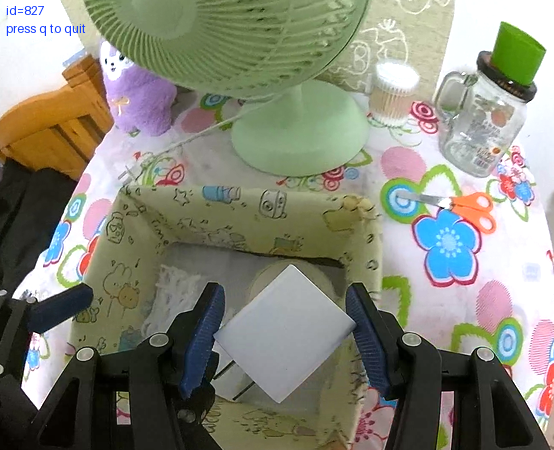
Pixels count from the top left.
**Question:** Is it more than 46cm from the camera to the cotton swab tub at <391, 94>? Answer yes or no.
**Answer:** no

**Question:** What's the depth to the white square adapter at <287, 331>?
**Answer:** 9.6cm

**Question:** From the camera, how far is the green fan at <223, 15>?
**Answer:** 10.1cm

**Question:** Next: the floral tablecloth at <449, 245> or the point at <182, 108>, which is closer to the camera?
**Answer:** the floral tablecloth at <449, 245>

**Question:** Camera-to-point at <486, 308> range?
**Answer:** 18.7cm

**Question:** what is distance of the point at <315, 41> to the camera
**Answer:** 12.2cm

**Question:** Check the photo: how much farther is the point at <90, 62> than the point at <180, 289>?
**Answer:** 9.5cm

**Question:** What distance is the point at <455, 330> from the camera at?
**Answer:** 18.6cm

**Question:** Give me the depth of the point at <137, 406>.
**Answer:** 4.9cm

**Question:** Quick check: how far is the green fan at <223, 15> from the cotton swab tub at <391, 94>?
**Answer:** 23.4cm

